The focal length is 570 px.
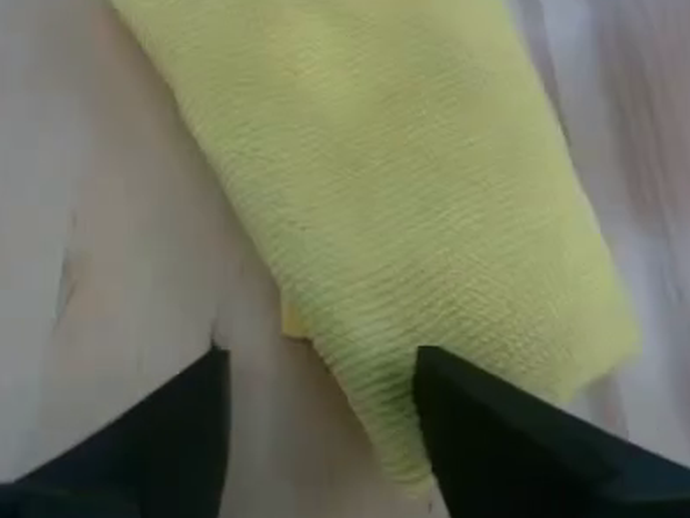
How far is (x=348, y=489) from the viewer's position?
116mm

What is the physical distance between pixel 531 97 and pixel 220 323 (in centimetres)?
9.3

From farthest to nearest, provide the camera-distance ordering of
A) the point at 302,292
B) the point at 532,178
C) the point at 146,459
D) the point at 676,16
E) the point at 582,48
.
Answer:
the point at 676,16
the point at 582,48
the point at 532,178
the point at 302,292
the point at 146,459

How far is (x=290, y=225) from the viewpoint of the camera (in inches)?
4.62

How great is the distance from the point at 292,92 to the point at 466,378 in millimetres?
73

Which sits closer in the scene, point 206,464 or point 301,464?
point 206,464

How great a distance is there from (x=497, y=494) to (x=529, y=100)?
3.94 inches

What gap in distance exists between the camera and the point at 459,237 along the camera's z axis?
0.124 m

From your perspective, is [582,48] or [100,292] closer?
[100,292]

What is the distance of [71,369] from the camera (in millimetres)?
107

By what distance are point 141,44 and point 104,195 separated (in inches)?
1.78

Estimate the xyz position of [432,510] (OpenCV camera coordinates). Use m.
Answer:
(0.018, 0.052, 0.120)

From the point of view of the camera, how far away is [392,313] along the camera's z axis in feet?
0.378

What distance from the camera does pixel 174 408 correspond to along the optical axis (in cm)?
7.5

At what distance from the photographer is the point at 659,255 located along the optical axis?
16.9cm

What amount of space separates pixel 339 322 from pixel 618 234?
0.095m

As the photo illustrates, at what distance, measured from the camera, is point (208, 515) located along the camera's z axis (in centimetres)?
8.1

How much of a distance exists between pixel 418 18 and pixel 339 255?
0.213 feet

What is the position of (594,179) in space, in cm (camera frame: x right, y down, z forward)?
(7.0, -2.2, 17.3)

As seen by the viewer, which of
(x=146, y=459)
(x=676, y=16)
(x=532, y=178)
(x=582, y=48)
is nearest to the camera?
(x=146, y=459)

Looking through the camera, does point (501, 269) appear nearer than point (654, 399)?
Yes

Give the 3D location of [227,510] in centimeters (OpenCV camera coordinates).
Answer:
(-2.3, 4.9, 10.7)

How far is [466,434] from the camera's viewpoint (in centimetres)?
8.6
